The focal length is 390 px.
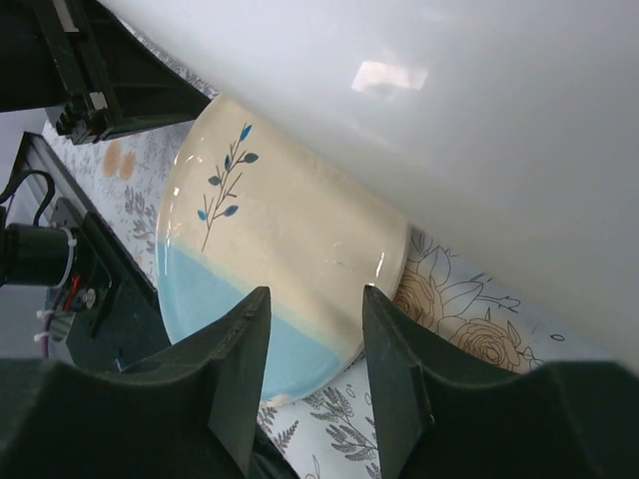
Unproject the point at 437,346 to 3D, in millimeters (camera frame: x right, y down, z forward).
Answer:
(26, 23, 87)

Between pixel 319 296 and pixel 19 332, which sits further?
pixel 19 332

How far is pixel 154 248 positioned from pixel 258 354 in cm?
24.3

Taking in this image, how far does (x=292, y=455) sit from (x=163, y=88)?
0.248m

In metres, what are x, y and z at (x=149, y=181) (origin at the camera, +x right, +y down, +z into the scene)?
(-0.153, -0.056, 0.349)

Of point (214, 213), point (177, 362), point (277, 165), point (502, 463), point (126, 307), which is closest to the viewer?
point (502, 463)

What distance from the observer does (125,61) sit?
0.250m

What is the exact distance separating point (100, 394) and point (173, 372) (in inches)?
1.09

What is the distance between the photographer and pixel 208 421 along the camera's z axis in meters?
0.068

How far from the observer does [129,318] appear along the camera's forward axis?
1.134 ft

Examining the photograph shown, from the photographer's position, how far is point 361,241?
19.8 cm

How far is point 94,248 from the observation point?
397mm

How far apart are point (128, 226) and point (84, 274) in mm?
86

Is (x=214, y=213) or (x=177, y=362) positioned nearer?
(x=177, y=362)

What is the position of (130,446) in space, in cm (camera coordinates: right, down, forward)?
(-2.3, 2.5, 4.8)

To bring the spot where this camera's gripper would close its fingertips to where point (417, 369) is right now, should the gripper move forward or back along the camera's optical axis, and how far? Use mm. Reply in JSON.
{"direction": "back", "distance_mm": 78}

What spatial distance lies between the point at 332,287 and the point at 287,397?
63 mm

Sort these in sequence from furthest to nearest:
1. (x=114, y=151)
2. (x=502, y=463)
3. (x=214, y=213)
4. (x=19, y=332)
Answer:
(x=19, y=332)
(x=114, y=151)
(x=214, y=213)
(x=502, y=463)

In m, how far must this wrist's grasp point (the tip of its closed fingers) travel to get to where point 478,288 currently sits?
0.069

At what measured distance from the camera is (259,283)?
0.782 ft

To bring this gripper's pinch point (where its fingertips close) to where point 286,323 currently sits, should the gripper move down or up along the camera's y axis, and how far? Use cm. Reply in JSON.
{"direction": "down", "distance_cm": 2.6}

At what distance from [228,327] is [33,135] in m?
0.679

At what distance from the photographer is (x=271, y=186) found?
240 millimetres

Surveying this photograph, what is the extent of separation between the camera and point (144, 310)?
332mm

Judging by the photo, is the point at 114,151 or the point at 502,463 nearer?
the point at 502,463

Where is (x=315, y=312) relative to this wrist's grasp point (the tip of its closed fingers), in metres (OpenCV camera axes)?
(-0.001, 0.017, 0.059)

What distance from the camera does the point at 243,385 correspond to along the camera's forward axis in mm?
97
